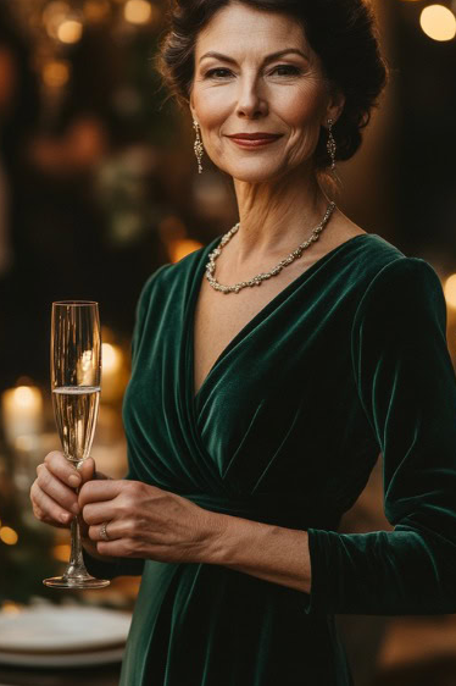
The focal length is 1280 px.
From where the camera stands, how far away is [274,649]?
1431 millimetres

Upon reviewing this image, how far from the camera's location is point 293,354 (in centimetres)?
140

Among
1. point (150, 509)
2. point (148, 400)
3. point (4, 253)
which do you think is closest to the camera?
point (150, 509)

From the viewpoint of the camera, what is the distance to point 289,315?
1432 millimetres

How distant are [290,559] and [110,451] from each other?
256 cm

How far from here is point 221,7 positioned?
145 centimetres

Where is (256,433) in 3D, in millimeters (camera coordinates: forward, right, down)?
(1404, 31, 100)

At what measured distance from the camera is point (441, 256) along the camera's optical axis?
27.7 feet

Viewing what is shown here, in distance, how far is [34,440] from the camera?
3117 millimetres

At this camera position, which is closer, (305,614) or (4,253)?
(305,614)

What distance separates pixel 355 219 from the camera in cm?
843

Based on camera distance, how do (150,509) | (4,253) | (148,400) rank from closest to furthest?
(150,509) < (148,400) < (4,253)

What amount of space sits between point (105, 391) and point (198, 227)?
3722 millimetres

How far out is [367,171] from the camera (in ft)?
28.3

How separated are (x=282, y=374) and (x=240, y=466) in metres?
0.11

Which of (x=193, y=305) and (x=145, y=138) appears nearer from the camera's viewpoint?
(x=193, y=305)

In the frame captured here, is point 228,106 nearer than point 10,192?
Yes

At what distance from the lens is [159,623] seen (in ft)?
4.87

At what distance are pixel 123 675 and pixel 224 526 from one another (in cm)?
33

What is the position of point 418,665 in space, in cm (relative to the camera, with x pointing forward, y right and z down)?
(349, 52, 88)

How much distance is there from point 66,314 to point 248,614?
15.6 inches

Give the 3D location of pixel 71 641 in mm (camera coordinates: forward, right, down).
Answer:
(2053, -251, 478)

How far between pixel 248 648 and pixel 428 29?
385cm
